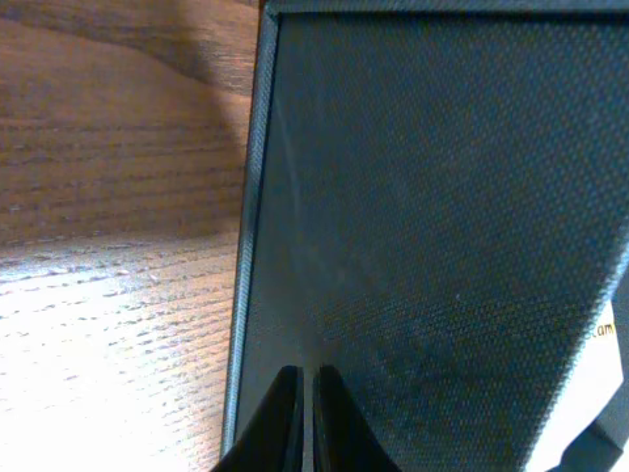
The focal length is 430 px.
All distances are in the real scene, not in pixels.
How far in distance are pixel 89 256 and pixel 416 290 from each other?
69mm

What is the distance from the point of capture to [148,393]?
4.56 inches

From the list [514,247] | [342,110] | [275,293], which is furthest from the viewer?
[275,293]

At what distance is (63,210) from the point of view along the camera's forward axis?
8.4 centimetres

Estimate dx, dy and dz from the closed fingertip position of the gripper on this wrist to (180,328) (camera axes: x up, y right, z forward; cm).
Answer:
(0.9, -3.4, 1.9)

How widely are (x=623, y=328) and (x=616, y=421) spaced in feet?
0.168

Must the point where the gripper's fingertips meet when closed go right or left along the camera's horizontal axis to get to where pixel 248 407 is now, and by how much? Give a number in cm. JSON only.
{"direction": "left", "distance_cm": 1.8}

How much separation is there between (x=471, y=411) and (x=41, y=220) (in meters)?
0.087

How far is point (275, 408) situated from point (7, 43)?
7.6 centimetres

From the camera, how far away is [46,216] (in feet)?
0.272

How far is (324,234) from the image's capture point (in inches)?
3.64

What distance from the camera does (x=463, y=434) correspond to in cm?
7.4

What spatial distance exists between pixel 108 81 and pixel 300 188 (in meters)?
0.044

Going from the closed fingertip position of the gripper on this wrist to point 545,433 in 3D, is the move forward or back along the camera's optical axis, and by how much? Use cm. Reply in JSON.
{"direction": "back", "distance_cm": 3.2}

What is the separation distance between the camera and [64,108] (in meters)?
0.078

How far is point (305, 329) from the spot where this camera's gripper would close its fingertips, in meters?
0.014

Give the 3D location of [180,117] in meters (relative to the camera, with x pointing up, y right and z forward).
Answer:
(0.026, -0.029, 0.092)

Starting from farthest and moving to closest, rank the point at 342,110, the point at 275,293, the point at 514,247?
the point at 275,293
the point at 342,110
the point at 514,247

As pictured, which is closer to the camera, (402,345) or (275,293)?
(402,345)

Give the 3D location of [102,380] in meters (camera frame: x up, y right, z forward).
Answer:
(-0.036, -0.053, 0.105)

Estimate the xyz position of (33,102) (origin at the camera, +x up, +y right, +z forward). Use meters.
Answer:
(0.024, -0.050, 0.074)

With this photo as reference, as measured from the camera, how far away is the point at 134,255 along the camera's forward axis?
9.8cm

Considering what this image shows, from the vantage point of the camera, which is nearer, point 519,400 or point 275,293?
point 519,400

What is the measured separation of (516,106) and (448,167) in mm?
13

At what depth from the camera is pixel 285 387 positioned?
0.080 metres

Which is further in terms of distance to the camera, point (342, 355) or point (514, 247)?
point (342, 355)

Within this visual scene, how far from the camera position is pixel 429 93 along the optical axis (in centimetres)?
6.7
